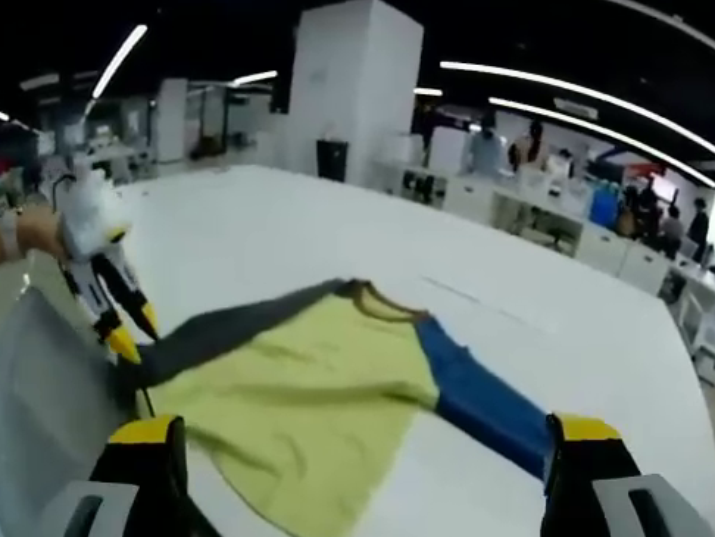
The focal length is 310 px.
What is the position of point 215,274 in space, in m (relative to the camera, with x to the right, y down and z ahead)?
(-0.280, 0.009, 0.571)

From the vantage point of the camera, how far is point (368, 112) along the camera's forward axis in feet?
9.334

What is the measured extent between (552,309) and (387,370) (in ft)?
1.441

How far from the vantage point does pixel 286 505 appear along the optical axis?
210 millimetres

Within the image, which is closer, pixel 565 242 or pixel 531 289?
pixel 531 289

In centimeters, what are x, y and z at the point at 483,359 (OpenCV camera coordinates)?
(18.8, 13.6, 42.6)

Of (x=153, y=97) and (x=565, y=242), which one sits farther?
(x=153, y=97)

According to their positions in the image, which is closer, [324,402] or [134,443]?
[134,443]

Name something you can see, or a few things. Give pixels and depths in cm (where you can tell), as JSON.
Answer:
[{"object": "blue sleeve", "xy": [478, 400], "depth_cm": 34.0}, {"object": "grey sleeve", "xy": [230, 331], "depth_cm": 41.1}, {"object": "chair", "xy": [38, 400]}]

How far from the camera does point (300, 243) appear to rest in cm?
75.9

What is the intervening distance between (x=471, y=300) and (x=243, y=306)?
1.388 ft

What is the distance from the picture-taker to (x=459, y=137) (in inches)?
92.58

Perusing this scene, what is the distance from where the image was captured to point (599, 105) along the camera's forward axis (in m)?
3.927

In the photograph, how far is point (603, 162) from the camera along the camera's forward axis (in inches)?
172.56

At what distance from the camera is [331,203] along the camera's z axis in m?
1.148

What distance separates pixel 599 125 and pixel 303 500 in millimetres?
7316

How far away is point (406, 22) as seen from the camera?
105.29 inches

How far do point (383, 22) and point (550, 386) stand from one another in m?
3.388
